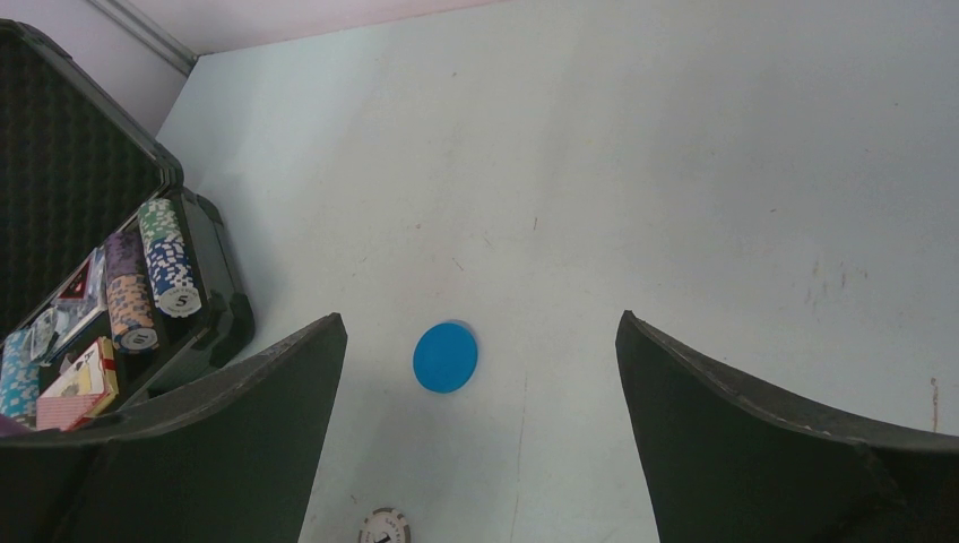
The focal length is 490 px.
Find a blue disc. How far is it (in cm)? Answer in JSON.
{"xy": [445, 355], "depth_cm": 34.9}
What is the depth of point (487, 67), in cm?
44.9
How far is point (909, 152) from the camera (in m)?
0.271
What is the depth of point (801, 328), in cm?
26.2
